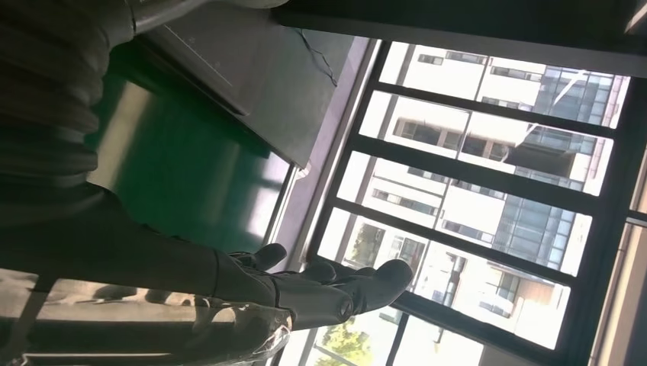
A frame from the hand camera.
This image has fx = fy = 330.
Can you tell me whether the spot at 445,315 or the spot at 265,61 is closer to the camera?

spot at 265,61

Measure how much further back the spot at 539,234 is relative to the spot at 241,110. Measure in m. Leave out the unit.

1.32

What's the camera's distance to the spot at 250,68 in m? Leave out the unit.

0.46

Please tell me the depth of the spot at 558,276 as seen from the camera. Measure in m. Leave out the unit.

1.72

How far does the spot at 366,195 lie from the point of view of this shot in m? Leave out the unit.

2.15

